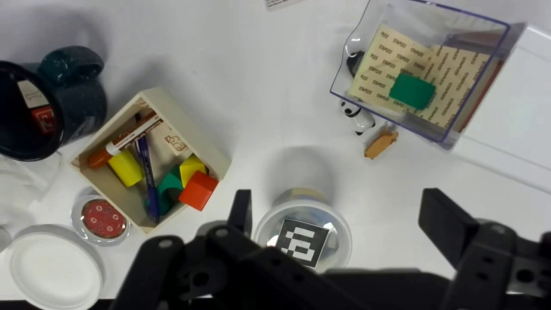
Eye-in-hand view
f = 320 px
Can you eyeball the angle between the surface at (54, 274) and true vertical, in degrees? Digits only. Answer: 89
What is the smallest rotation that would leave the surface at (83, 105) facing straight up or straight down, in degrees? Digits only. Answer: 86
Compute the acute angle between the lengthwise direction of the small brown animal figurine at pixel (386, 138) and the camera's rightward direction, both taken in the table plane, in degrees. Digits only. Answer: 45
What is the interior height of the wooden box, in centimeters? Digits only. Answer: 6.2
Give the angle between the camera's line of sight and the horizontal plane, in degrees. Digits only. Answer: 68
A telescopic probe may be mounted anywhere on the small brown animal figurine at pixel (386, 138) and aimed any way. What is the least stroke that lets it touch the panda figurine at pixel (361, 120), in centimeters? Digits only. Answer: 1.5
